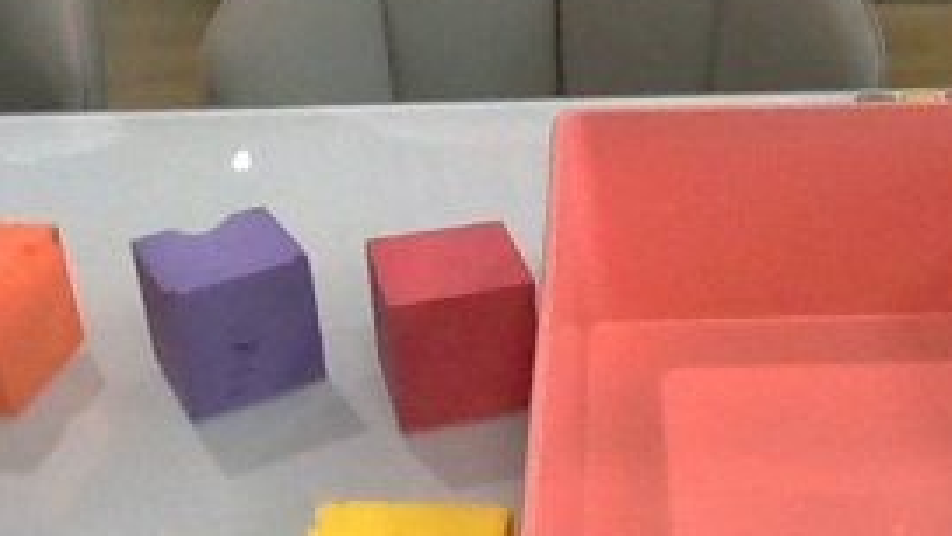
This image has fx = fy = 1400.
Moving the purple foam cube at column 229, row 292 horizontally to reach the pink cube at column 453, row 292: right or left?
Right.
Is the width of the purple foam cube at column 229, row 292 shorter than 3.5 inches? Return a boolean.
True
